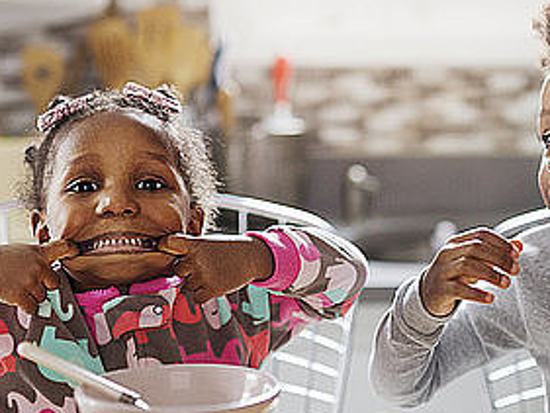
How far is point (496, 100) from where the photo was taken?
7.77 ft

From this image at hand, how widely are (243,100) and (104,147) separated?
3.81 feet

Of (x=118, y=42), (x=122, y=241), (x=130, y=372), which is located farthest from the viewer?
(x=118, y=42)

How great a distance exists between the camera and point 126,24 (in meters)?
2.35

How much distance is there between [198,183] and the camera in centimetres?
137

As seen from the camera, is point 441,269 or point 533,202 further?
point 533,202

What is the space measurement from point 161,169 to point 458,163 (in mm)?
1202

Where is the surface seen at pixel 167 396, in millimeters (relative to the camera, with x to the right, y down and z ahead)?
(-82, 145, 944)

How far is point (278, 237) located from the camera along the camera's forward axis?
4.30ft

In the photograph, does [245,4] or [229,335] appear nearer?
[229,335]

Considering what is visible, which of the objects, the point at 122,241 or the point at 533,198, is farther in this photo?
the point at 533,198

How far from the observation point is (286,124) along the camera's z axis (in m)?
2.30

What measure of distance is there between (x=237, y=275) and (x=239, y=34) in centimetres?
119

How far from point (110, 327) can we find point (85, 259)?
10cm

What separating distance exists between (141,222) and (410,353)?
296 mm

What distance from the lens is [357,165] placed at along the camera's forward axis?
2.35 metres

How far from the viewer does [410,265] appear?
1.95 meters

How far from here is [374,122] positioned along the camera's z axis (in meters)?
2.39

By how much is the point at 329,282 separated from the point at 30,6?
112cm

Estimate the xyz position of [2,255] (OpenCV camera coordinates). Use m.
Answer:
(-0.25, 0.05, 1.16)

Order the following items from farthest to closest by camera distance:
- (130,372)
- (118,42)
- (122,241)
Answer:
(118,42), (122,241), (130,372)

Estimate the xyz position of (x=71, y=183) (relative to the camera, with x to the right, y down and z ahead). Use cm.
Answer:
(-20, -2, 123)

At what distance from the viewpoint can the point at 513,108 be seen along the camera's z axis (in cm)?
237
